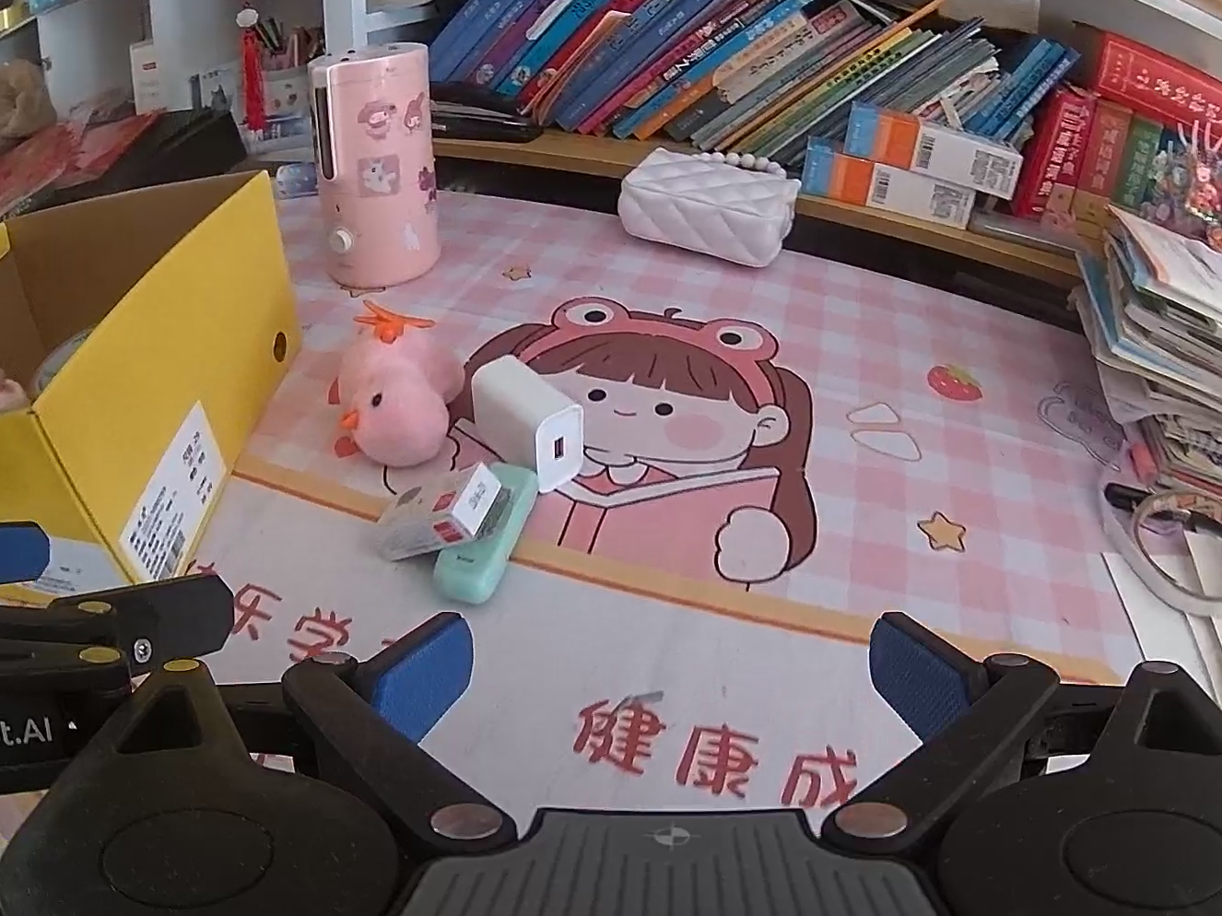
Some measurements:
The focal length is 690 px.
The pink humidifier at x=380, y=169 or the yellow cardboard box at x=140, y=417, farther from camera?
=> the pink humidifier
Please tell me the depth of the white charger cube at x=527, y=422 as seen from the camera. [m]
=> 0.290 metres
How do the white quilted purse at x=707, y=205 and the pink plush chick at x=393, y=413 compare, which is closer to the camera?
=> the pink plush chick
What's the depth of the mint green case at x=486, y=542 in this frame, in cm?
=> 26.2 centimetres
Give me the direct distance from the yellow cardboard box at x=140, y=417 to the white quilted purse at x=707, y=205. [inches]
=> 15.1 inches
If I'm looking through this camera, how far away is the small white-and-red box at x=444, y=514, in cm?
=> 24.5 centimetres
